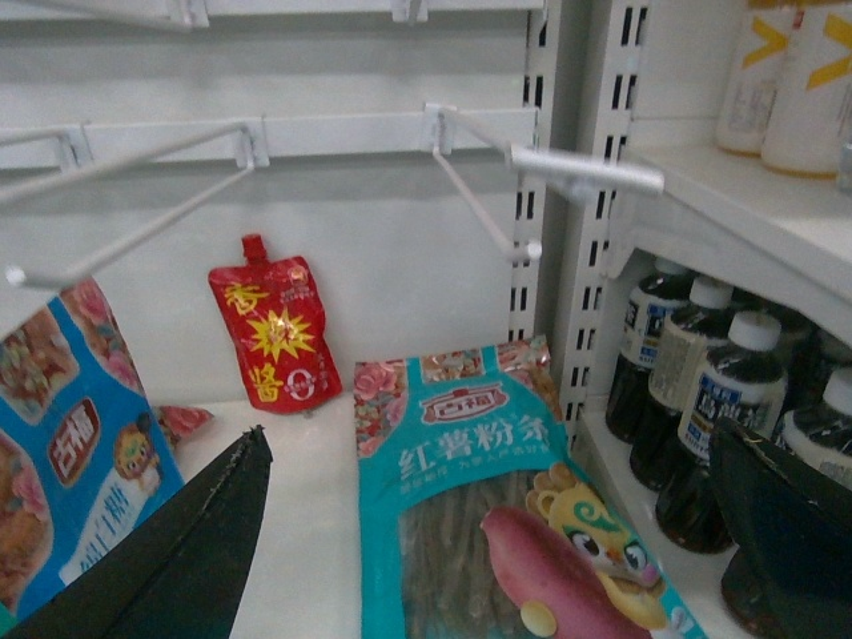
I'm aiming for the red pouch located at (268,300): left or right from here?

left

Determine the lateral and vertical displacement of the end effector required to align it with the teal packet located at (493,539) in the end effector's frame. Answer in centimetres. Digits only. Positive means left and down.

[-2.7, 21.4]

How deep is the teal packet located at (493,539) relative to the fingertips, in the gripper's pointing direction? Answer in centimetres. Digits only.

14.9

